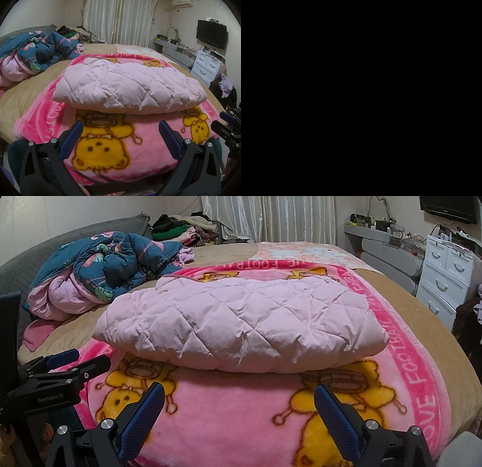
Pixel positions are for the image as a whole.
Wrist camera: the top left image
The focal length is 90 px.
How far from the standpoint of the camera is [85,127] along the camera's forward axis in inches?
9.51

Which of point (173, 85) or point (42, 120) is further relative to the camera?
point (173, 85)

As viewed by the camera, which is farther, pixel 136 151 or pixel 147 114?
pixel 147 114

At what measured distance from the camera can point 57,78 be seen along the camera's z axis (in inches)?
18.64

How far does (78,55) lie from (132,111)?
2.803ft

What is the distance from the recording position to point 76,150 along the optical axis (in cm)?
19.1

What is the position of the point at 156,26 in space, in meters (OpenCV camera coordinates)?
(1.195, -2.322, 2.287)

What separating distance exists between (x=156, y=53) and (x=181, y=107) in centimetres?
126.6

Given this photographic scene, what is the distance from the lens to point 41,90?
1.227 ft

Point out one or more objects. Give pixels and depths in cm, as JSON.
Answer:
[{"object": "fuzzy pink cartoon-bear blanket", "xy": [114, 145], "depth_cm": 21.6}]

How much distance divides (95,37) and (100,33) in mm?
185

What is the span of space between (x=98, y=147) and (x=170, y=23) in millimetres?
3554

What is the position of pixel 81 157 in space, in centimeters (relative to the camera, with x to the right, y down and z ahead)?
(-9.8, 15.7, 18.1)

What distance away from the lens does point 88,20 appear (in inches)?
77.22

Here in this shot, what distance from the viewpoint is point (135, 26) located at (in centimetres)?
226.2

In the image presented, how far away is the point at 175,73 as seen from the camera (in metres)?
0.386

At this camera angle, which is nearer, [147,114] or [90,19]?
[147,114]

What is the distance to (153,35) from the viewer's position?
2.504 meters
